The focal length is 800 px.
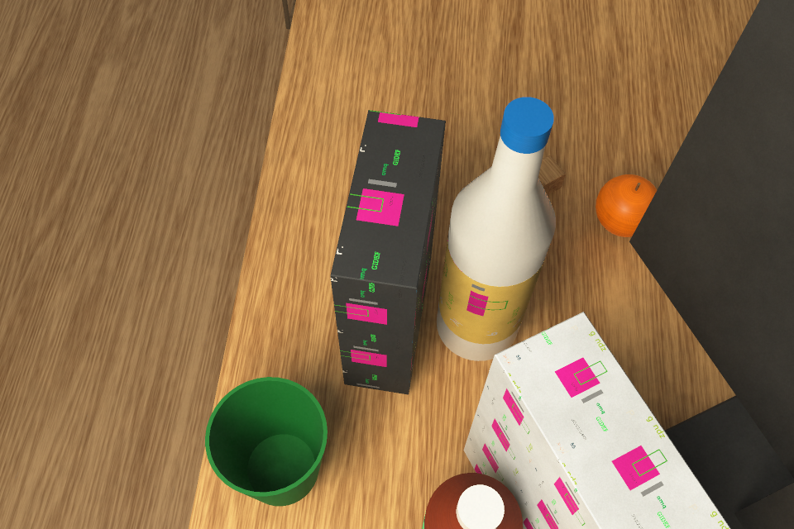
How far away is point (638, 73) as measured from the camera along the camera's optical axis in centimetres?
88.9

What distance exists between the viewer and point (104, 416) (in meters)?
1.466

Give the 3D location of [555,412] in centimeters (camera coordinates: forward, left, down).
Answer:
(47.3, -9.4, 8.8)

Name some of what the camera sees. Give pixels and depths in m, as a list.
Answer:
- bottle (498, 240): 0.548 m
- box (386, 250): 0.535 m

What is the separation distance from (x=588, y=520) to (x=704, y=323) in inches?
9.77

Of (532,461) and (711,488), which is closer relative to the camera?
(532,461)

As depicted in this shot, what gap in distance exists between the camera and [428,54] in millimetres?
898

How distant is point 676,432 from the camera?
684mm

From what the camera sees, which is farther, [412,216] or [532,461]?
[412,216]

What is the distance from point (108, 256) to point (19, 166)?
320 mm

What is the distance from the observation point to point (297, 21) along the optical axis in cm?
91.9

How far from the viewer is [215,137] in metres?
1.772

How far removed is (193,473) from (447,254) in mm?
978

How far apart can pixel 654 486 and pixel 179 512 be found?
1.113 m

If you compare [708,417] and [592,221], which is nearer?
[708,417]

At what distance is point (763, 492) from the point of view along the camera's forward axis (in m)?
0.661

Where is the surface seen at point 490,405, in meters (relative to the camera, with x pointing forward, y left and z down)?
(0.548, -0.064, 0.097)

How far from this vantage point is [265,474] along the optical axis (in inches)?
26.31
